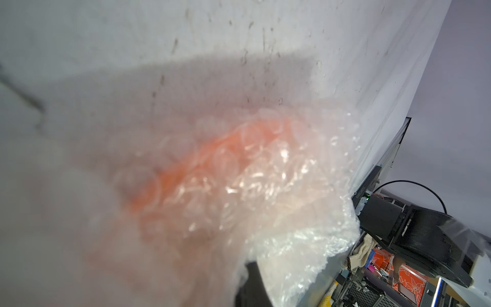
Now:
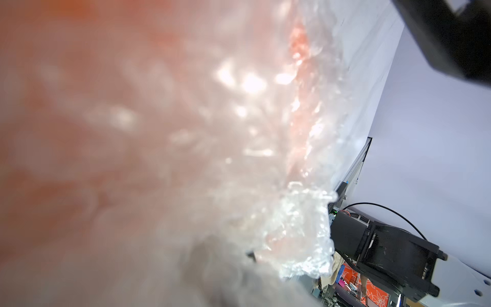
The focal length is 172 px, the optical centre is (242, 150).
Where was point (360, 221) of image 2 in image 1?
[395, 205]
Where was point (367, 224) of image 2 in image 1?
[403, 208]
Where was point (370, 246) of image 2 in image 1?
[405, 229]
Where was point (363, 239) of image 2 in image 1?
[398, 222]
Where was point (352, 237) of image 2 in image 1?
[386, 219]
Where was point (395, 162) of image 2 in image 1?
[435, 145]
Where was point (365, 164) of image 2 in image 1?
[401, 147]
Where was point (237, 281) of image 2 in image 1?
moved
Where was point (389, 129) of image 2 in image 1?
[427, 109]
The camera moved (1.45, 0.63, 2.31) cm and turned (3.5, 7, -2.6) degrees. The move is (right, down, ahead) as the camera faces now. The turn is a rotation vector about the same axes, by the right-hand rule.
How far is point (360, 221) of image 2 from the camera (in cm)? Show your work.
Match in image 1: (395, 205)
Lens distortion: small
Without the rotation = (395, 205) rotated by (-3.5, -7, 2.6) degrees = (361, 217)
Parallax in y = 217 - 221 = -4 px, too small to triangulate
Estimated depth ≈ 32.9 cm
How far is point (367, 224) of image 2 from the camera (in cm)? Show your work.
Match in image 1: (403, 208)
Lens distortion: small
Without the rotation = (403, 208) rotated by (-3.5, -7, 2.6) degrees = (368, 220)
Parallax in y = 220 - 224 = -4 px, too small to triangulate
Estimated depth ≈ 33.1 cm
